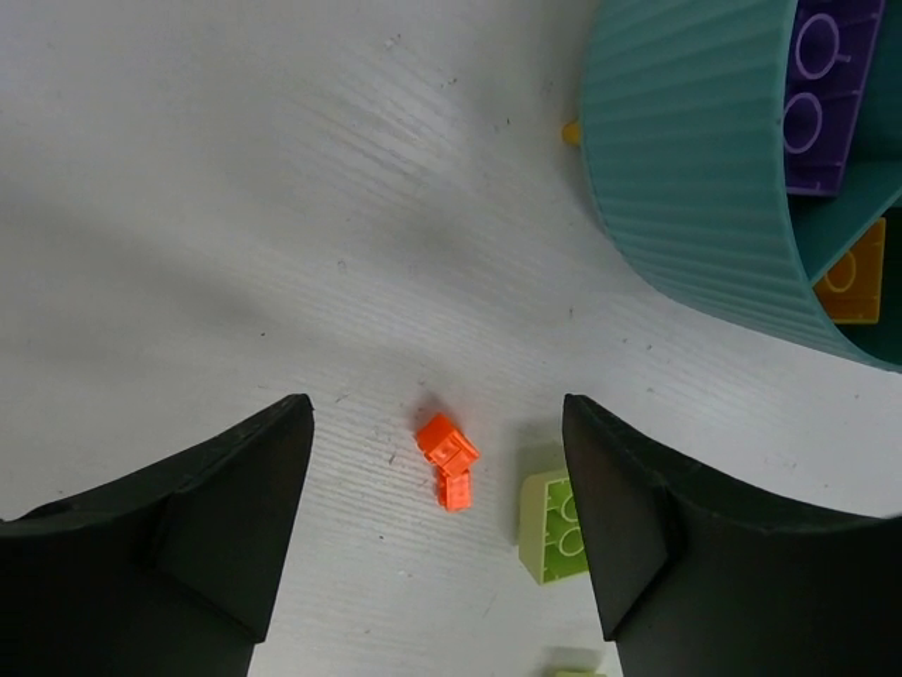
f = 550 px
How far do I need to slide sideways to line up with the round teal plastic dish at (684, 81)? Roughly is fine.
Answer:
right: 6 cm
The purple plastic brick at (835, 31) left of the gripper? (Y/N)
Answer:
N
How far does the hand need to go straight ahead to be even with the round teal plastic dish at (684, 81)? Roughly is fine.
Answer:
about 4 cm
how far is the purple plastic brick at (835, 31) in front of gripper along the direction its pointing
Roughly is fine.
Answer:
about 5 cm
